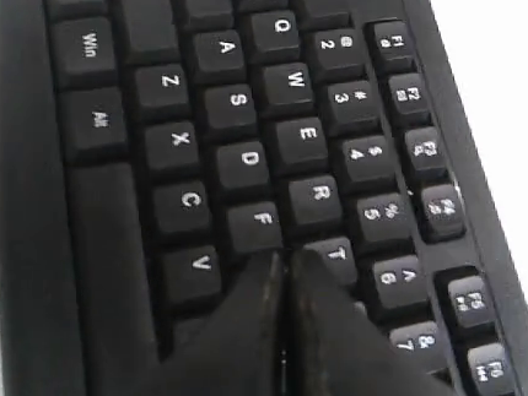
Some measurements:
Q1. Would the gripper still be short of the spacebar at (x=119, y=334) after advancing 0.065 m in the direction it points?
A1. No

Q2. How much should the claw move across and up or down to aim at the keyboard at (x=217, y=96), in meters? Use signs: + is right and up.
A2. [-0.019, +0.028]

Q3. How far across, left or right, is the spacebar from the jaws, in meters? Use signs: + is right.
A3. -0.042

Q4. For the spacebar, give the up-or-down offset from the gripper's boresight in the wrist image. Report lengths in meters. Count up as positive.
A4. -0.024

Q5. What is the remaining forward travel for the fingers to reach the keyboard, in meters?
A5. 0.074

